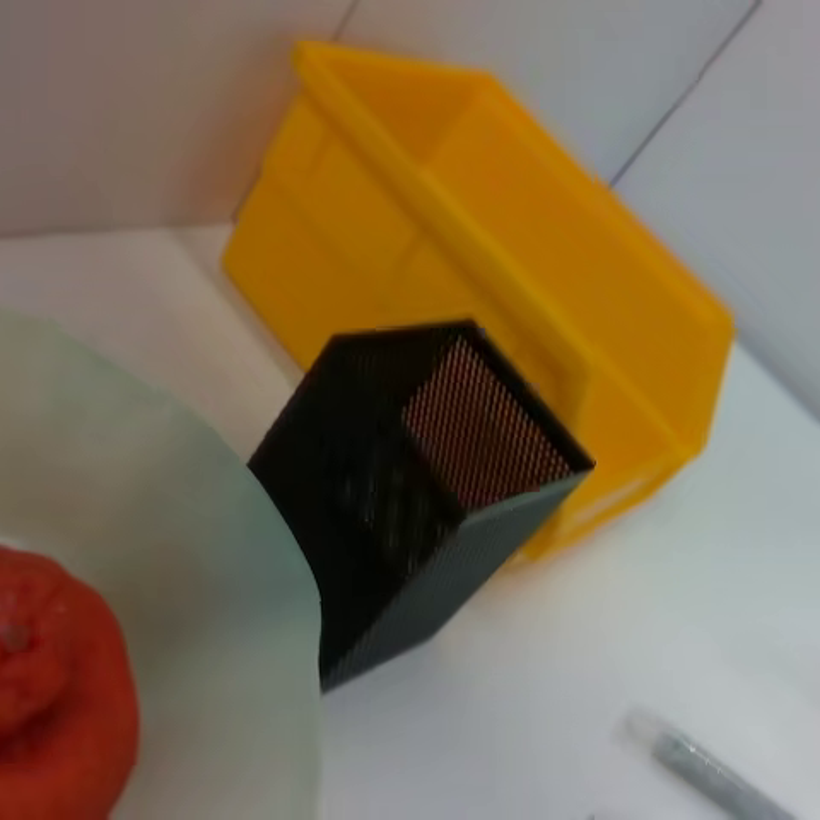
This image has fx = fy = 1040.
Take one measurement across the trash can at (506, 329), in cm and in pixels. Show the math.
Actual size ≈ 24.1 cm
Edges: (285, 114), (665, 483)
Apparent size = √((665 - 285)² + (483 - 114)²) = 530 px
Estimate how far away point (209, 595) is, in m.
0.318
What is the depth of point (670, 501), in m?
0.575
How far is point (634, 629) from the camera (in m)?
0.482
